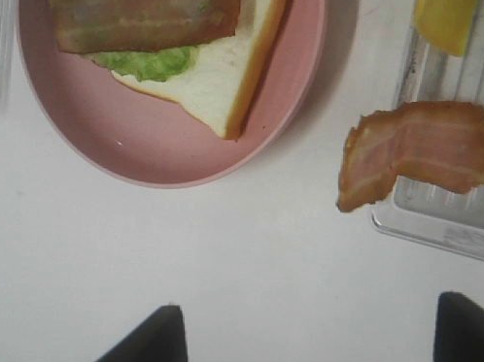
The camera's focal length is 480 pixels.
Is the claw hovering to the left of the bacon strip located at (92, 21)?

Nope.

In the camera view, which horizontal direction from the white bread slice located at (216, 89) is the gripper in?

Right.

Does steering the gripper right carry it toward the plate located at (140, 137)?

Nope.

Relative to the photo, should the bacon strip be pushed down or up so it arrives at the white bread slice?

Down.

